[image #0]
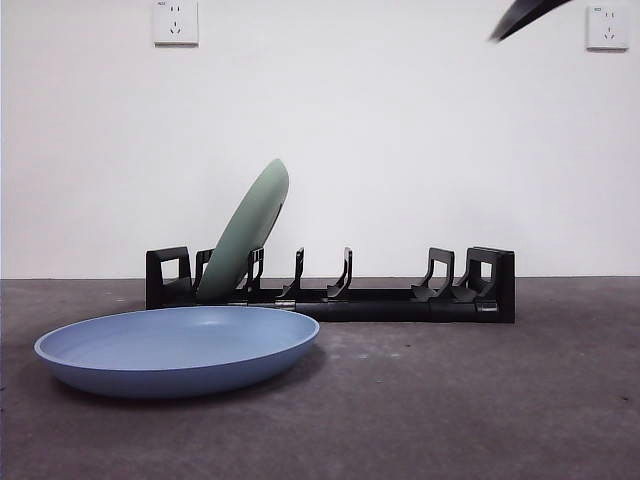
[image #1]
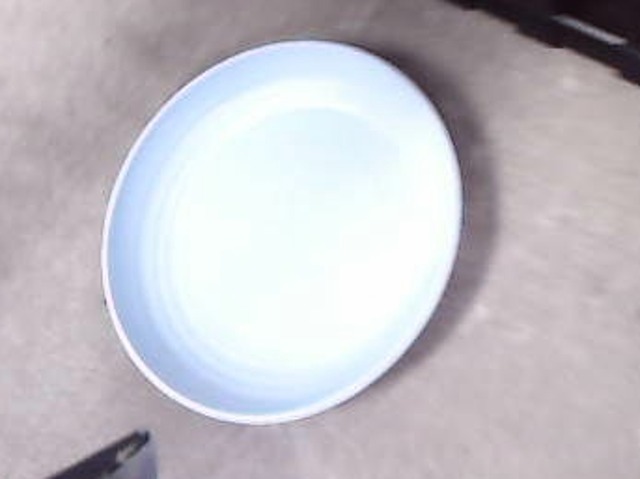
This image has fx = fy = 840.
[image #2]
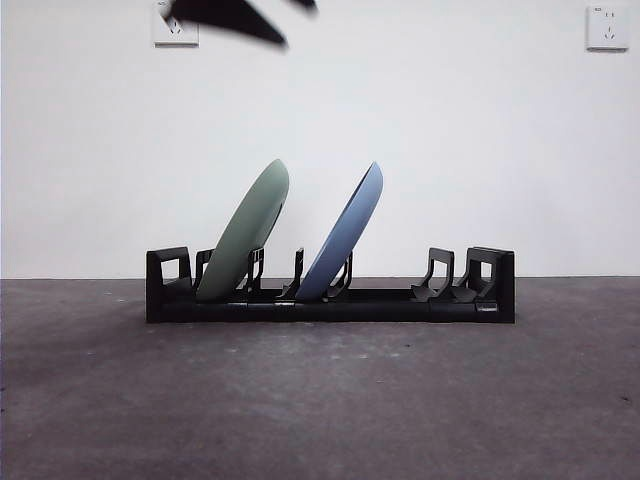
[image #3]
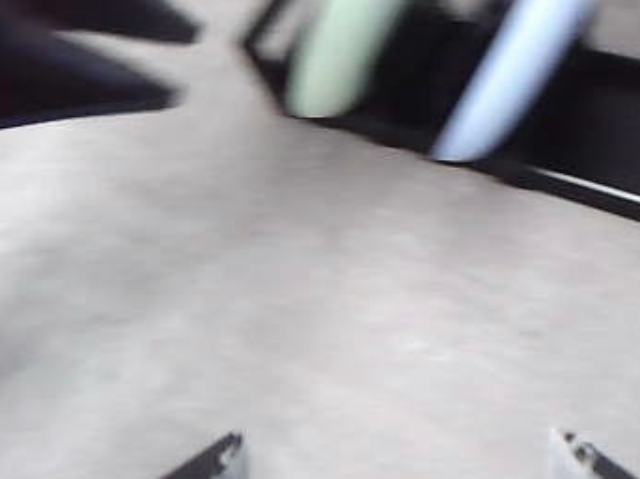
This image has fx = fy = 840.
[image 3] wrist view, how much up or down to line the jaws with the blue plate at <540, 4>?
The blue plate at <540, 4> is 5 cm up.
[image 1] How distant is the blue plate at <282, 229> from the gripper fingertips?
The fingertips are 32 cm from the blue plate at <282, 229>.
